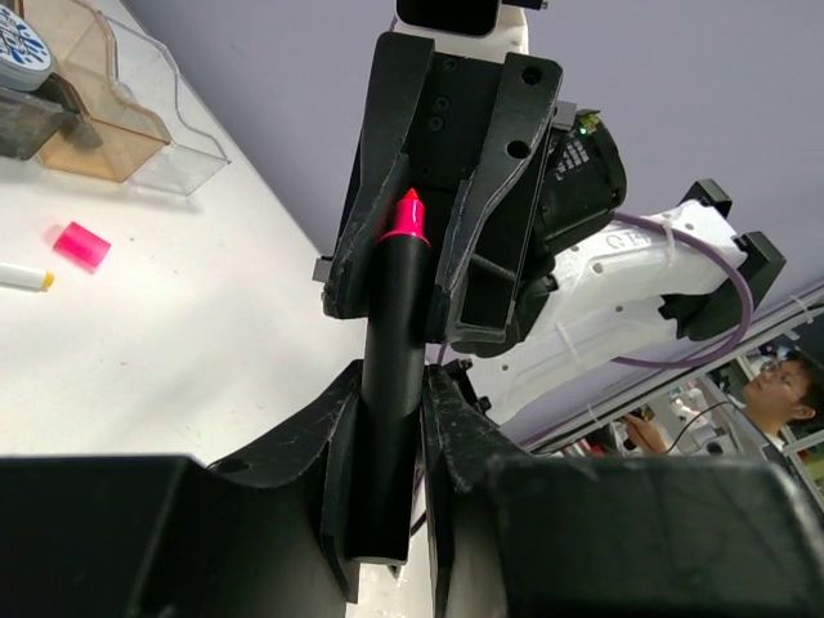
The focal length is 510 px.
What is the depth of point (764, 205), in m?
0.666
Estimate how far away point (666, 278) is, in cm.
38.3
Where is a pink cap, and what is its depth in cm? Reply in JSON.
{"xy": [84, 247], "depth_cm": 37.5}
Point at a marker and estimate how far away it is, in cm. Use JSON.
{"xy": [399, 286], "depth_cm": 11.8}
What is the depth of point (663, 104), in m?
0.643
